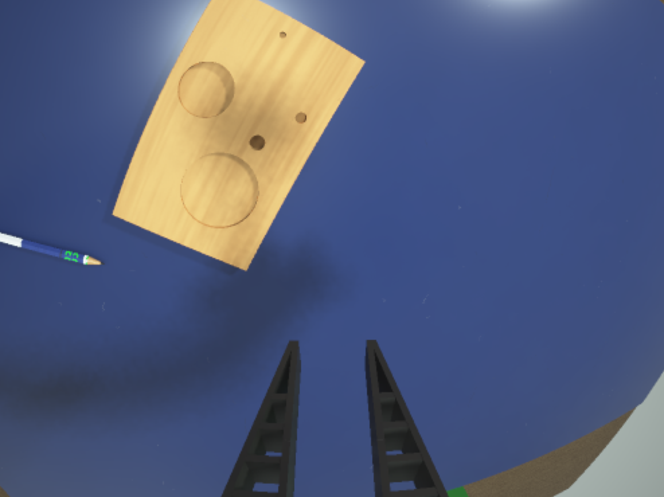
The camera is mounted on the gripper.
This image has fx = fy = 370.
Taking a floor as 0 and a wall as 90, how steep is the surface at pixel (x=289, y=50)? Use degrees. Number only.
0
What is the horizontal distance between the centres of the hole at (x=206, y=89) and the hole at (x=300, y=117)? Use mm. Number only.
64
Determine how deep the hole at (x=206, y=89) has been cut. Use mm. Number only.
6
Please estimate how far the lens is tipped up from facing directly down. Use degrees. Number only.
29
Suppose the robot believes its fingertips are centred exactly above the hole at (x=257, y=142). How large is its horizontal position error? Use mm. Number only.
59
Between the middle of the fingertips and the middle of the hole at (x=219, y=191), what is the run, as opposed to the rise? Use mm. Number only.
51
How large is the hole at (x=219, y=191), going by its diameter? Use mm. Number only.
53
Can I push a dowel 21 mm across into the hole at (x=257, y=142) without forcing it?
No.
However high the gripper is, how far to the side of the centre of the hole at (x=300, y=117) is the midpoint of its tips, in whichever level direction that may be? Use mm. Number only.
72
